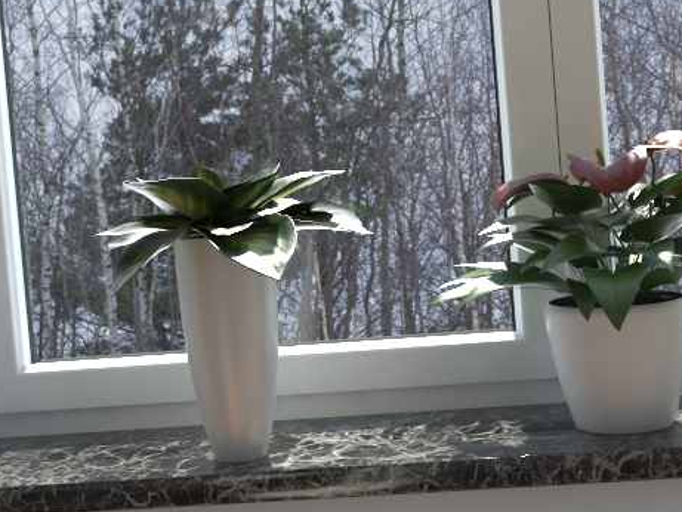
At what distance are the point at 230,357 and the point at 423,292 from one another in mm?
326

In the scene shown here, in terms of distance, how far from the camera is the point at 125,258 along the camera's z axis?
1.33m

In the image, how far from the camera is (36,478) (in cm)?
138

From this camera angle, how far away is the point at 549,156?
4.99ft

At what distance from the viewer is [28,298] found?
163 centimetres

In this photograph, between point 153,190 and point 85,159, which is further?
point 85,159

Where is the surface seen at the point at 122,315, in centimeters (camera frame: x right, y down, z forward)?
(-27, 7, 162)

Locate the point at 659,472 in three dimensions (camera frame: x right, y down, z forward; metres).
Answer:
(0.31, 0.21, 1.29)

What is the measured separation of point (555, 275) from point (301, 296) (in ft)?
1.16

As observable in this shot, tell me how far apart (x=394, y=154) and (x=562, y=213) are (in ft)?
0.89

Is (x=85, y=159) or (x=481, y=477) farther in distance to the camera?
(x=85, y=159)

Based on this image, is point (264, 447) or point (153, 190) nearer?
point (153, 190)

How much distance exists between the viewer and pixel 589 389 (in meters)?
1.36

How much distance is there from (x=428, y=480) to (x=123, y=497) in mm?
311

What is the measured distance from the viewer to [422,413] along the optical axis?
1.56m

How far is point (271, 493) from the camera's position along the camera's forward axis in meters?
1.33

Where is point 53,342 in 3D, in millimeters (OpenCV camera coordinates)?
(-357, 107, 1635)

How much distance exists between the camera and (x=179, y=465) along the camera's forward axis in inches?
54.6

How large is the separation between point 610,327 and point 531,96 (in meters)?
0.32

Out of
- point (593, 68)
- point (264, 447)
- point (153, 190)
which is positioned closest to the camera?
point (153, 190)

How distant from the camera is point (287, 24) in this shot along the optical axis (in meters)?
1.58

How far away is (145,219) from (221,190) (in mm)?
82

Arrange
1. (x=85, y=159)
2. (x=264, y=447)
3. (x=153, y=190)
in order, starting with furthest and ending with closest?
(x=85, y=159)
(x=264, y=447)
(x=153, y=190)
